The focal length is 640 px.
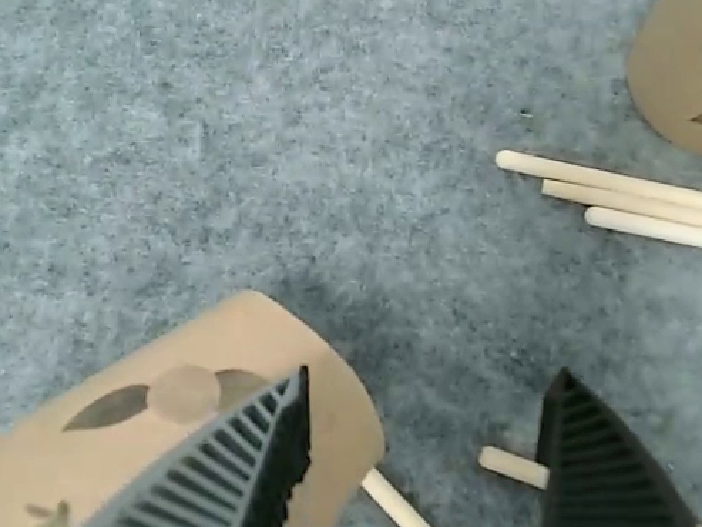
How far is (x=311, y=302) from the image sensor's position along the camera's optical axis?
0.646 ft

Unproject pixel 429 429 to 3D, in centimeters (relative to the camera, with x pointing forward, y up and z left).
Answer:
(18.8, -4.9, -2.3)

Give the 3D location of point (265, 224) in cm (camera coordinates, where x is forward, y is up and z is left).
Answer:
(20.0, 1.2, 2.7)

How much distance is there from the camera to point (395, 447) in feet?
0.613

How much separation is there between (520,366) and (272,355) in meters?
0.081

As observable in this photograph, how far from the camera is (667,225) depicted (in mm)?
196

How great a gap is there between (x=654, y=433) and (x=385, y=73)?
0.448ft

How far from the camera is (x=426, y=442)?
0.613 ft

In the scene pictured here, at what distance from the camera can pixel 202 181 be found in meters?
0.202

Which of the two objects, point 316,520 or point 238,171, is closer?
point 316,520

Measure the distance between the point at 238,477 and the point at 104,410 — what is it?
0.178 ft

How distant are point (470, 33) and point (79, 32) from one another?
0.130 m

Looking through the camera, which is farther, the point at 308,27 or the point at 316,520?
the point at 308,27

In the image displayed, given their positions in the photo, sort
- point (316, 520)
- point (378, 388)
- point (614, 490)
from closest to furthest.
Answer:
point (614, 490)
point (316, 520)
point (378, 388)

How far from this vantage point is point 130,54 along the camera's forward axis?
0.700ft

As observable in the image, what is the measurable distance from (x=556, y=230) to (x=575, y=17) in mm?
72

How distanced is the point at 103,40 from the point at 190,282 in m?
0.088

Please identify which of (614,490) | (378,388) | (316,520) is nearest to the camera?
(614,490)

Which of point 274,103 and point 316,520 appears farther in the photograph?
point 274,103

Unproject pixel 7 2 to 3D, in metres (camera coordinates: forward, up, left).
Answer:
(0.217, 0.087, 0.115)

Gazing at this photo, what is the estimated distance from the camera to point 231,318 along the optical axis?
15.9 centimetres

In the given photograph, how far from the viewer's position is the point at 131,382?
0.143 m

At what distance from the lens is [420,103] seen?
0.688 ft
